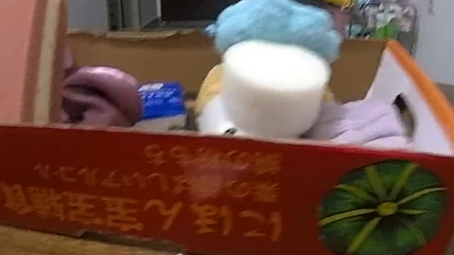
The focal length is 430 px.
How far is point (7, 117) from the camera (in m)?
0.202
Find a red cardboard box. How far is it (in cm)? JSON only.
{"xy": [291, 203], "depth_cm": 18.9}
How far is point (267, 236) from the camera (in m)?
0.203
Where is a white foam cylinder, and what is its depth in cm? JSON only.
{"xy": [275, 85], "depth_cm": 22.5}
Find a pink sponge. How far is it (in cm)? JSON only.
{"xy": [13, 61], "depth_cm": 21.1}
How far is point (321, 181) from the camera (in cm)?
18.0
